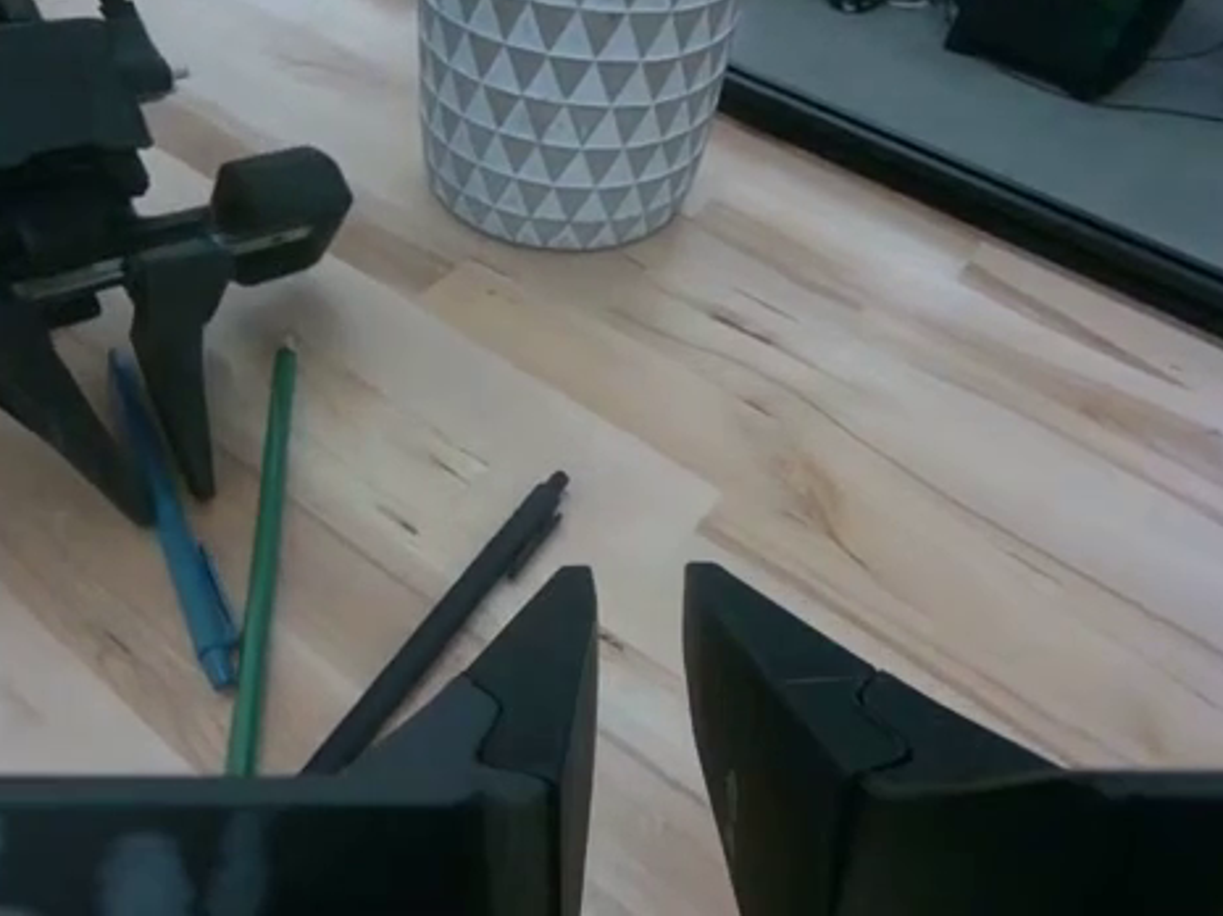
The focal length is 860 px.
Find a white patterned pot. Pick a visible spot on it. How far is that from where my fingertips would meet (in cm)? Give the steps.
Where the fingertips would meet: at (641, 589), depth ≈ 10.9 cm
White patterned pot: at (574, 56), depth ≈ 31.0 cm
Ahead = object depth - fingertip depth = 31.0 - 10.9 = 20.1 cm
Right of the fingertips ≈ -0.4 cm
Down from the fingertips ≈ -15.9 cm
Straight-line distance = √(ahead² + right² + down²) = √(20.1² + (-0.4)² + (-15.9)²) = 25.6 cm
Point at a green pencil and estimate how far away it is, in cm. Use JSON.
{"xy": [266, 551], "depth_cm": 27.0}
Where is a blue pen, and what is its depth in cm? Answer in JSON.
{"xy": [190, 561], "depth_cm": 26.4}
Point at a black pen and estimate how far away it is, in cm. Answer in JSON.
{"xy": [535, 519], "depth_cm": 28.1}
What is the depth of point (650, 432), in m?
0.320
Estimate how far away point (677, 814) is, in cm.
23.3
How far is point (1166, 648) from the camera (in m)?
0.280
